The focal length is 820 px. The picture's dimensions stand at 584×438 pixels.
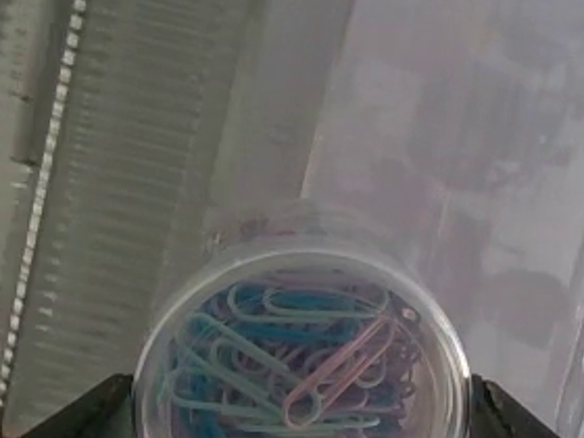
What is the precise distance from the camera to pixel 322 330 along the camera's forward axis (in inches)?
5.37

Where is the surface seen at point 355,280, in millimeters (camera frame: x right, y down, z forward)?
(11, 10, 136)

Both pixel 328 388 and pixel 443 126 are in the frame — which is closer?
pixel 328 388

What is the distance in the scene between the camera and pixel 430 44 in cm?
43.3

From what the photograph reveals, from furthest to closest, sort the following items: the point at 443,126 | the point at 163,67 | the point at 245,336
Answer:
the point at 443,126
the point at 163,67
the point at 245,336

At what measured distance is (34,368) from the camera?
240 mm

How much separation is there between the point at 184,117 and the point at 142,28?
0.027 m

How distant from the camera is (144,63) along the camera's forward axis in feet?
0.775

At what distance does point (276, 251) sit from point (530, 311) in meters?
0.367

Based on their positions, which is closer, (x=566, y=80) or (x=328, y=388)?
(x=328, y=388)

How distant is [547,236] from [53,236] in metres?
0.308

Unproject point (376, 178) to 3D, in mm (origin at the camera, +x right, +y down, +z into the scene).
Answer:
(46, -21, 441)

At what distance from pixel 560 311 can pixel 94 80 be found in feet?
1.076

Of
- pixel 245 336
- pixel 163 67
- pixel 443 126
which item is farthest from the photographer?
pixel 443 126

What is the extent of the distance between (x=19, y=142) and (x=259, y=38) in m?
0.074

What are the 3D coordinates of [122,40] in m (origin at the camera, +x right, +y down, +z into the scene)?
(-0.047, -0.049, 0.237)

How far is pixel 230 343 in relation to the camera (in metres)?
0.136

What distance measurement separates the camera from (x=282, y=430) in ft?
0.450

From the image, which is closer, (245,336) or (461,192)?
(245,336)

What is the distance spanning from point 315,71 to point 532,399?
0.230 m

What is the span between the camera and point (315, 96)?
16.30 inches

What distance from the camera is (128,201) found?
237mm

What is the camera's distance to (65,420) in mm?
117
